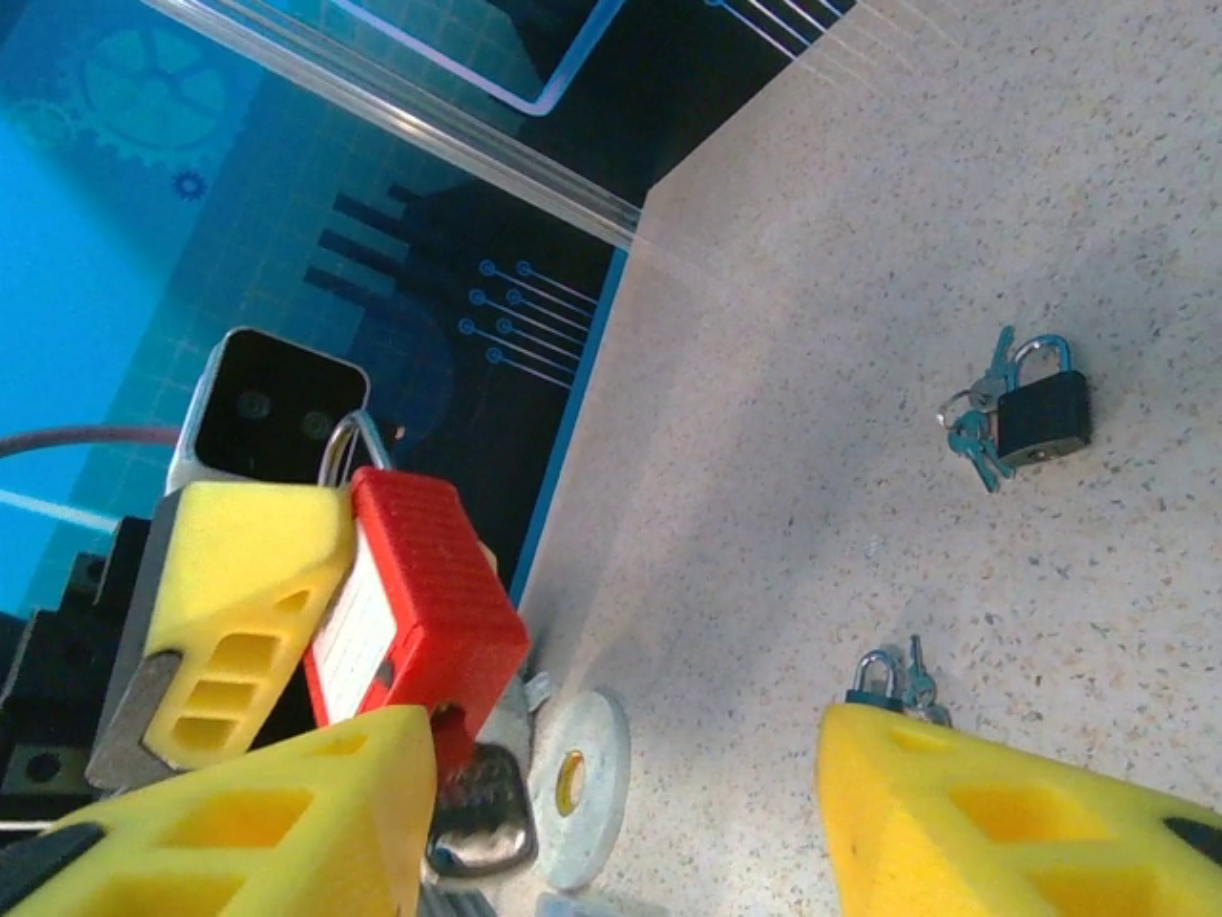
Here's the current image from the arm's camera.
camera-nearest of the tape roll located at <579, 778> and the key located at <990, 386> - the key
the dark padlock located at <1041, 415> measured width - 3.2cm
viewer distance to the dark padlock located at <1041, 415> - 27.1cm
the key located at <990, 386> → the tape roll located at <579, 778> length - 35.1cm
